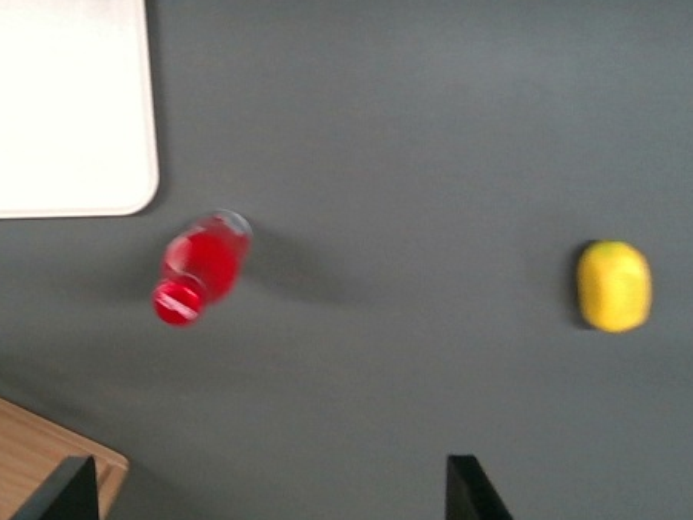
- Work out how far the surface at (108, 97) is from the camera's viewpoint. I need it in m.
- 0.472 m
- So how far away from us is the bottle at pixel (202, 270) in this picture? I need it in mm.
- 370 mm
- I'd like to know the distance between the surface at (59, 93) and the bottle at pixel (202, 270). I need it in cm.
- 22.5 cm
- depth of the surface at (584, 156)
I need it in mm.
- 525 mm
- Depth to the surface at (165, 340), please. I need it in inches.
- 20.7 in
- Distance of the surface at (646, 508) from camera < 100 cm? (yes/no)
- Yes
